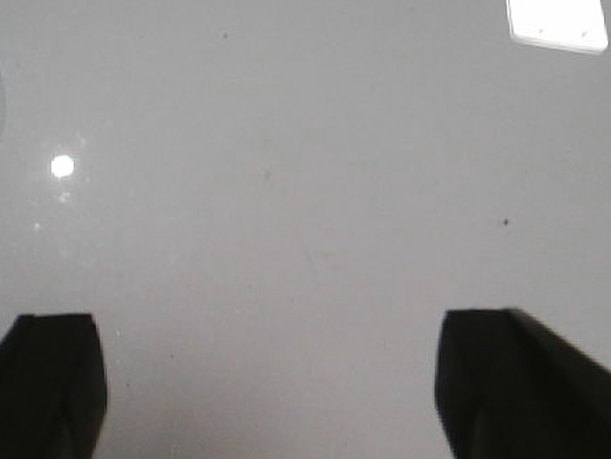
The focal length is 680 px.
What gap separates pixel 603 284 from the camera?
42.8cm

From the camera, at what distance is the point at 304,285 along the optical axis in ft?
1.29

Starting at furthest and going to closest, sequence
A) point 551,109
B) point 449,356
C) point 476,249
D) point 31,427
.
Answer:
point 551,109, point 476,249, point 449,356, point 31,427

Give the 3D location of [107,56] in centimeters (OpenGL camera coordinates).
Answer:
(-13.4, 11.7, -44.8)

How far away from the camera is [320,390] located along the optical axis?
36.8cm

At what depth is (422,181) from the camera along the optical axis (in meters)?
0.44

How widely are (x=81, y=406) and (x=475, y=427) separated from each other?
0.05m

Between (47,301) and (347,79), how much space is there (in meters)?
0.24

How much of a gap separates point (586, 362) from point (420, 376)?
0.29 m

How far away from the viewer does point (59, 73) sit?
0.44 metres

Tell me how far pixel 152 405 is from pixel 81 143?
166 millimetres

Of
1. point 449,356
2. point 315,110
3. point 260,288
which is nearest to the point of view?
point 449,356

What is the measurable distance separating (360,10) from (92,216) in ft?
0.83

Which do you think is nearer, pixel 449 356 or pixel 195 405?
pixel 449 356

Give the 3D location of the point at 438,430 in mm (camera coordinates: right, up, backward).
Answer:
(67, -102, -369)

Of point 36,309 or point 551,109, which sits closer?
point 36,309

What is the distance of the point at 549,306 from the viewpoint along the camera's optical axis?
0.41m

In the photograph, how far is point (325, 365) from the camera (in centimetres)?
37.4

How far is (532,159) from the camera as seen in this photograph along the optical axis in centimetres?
46.5

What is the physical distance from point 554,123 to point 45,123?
340 millimetres

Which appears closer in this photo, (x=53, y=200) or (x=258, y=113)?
(x=53, y=200)

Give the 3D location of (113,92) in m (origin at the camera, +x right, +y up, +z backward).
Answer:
(-0.126, 0.089, -0.435)

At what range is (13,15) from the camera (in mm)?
452
